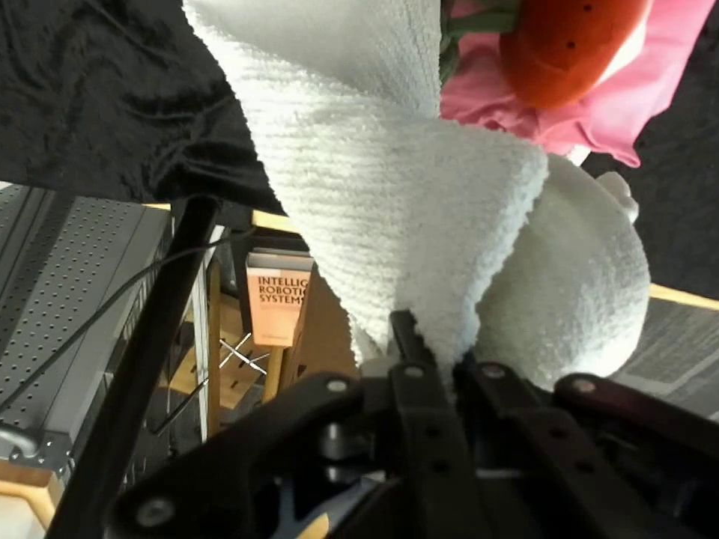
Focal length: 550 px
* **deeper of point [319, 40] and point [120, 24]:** Point [120, 24]
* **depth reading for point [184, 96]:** 0.42 m
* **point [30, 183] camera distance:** 0.49 m
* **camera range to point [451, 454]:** 0.09 m
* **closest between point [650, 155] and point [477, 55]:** Point [477, 55]
